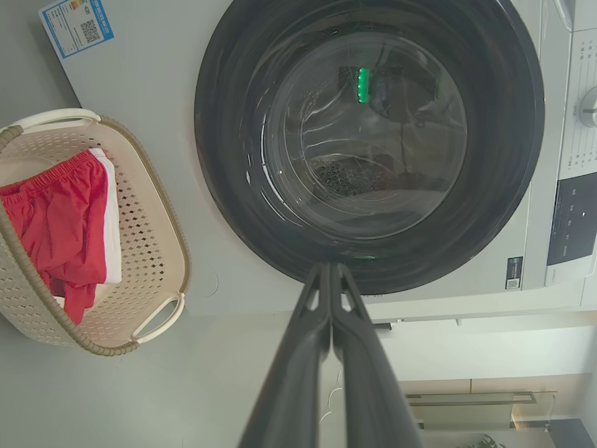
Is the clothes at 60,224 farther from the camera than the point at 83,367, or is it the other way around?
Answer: It's the point at 83,367.
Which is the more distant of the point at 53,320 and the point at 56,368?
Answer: Probably the point at 56,368.
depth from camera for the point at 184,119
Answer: About 0.467 m from the camera.
